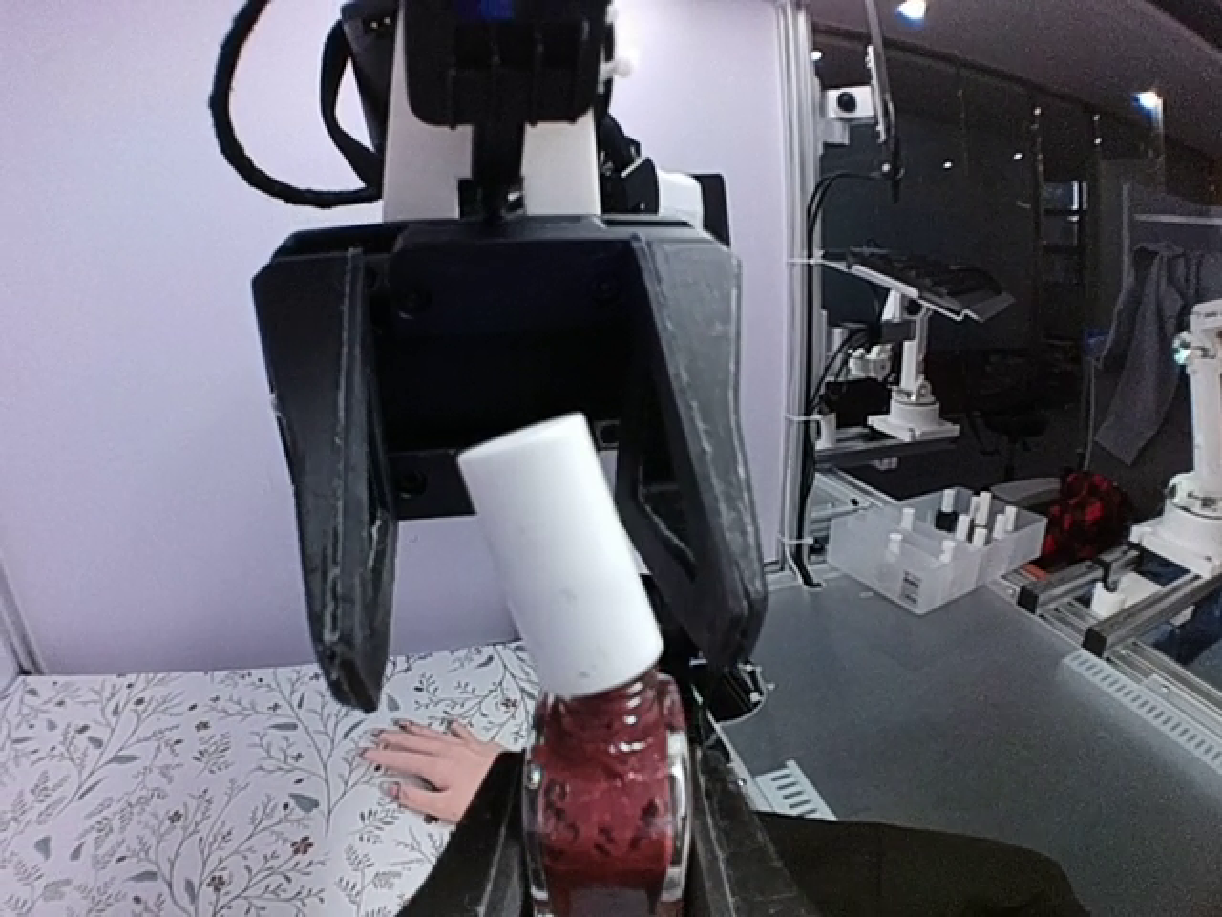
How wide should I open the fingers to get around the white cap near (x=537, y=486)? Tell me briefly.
I'd estimate 1.5 cm.
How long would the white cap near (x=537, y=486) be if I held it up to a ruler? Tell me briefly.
It measures roughly 3.0 cm.
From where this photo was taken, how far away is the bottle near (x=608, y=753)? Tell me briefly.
The camera is 7.0 cm from the bottle near (x=608, y=753).
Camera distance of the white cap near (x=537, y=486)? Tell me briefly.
Maybe 6.9 cm.
